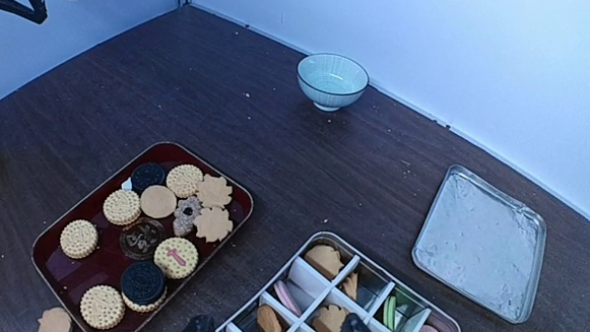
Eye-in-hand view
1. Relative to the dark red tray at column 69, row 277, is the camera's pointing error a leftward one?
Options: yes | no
no
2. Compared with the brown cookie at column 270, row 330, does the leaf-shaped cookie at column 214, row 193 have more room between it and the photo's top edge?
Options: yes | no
no
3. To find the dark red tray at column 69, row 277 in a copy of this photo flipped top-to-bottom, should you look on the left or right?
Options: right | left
left
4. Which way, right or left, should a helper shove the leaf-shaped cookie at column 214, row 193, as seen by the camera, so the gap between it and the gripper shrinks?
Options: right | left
right
